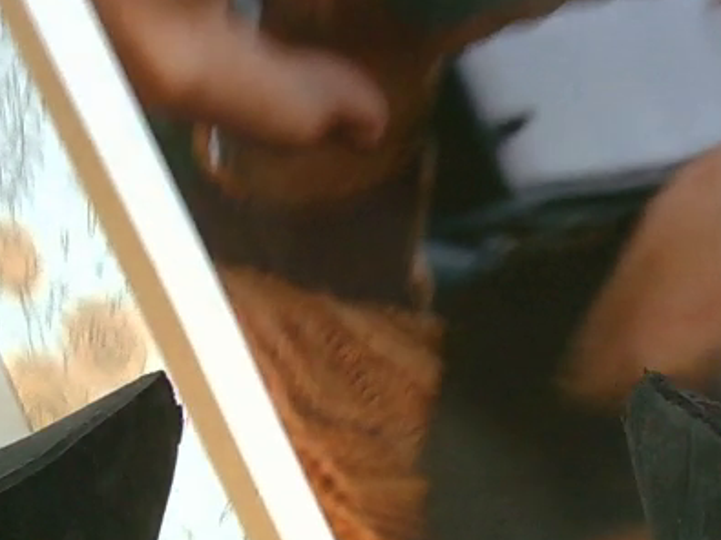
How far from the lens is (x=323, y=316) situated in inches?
8.19

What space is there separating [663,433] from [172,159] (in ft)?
0.456

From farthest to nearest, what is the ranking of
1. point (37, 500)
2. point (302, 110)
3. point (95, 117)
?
point (95, 117)
point (302, 110)
point (37, 500)

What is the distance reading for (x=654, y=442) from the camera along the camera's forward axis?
132 millimetres

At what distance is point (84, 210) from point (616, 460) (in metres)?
0.159

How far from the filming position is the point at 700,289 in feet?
0.562

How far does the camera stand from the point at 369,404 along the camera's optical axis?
212 millimetres

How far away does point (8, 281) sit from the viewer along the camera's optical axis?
249 mm

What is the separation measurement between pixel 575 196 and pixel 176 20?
0.104 meters

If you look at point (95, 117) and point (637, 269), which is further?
point (95, 117)

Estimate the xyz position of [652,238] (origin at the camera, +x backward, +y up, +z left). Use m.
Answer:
(-0.171, 0.007, -0.065)

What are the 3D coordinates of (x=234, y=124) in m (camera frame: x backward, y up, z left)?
(-0.199, 0.036, 0.031)

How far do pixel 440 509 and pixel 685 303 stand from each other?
89 millimetres

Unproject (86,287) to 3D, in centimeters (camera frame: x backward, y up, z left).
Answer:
(-23.9, -0.5, 8.1)

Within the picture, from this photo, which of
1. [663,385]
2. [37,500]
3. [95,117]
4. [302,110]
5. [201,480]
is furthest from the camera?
[201,480]

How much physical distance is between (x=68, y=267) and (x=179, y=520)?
9.0 cm

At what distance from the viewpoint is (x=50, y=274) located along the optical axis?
0.794 ft

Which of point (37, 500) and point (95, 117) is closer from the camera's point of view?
point (37, 500)

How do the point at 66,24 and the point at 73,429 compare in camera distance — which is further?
the point at 66,24

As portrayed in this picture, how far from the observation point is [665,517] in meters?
0.126

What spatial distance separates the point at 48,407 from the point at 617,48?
0.679 ft

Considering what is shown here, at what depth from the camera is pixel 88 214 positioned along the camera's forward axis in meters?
0.228

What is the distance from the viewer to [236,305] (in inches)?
8.54
